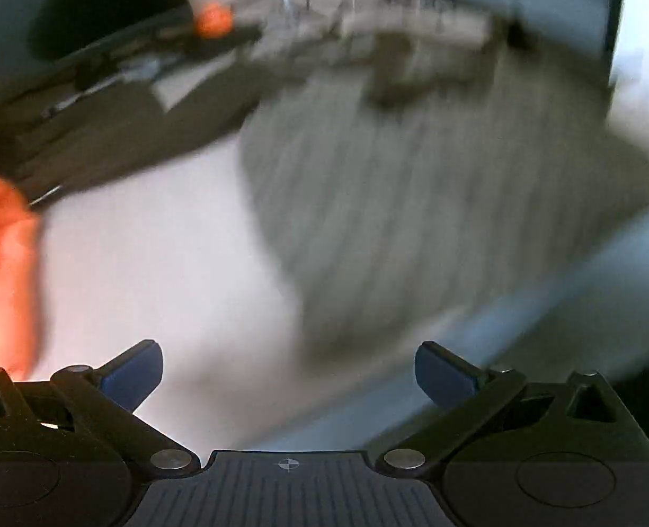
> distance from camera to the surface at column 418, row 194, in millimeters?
291 mm
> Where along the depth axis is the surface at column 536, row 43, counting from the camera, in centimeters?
50.6 cm
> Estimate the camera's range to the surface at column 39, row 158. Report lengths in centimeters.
30.2 cm
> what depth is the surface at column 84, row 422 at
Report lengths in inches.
2.6 in
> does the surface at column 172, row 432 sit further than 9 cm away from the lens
yes
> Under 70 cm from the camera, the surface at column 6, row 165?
yes
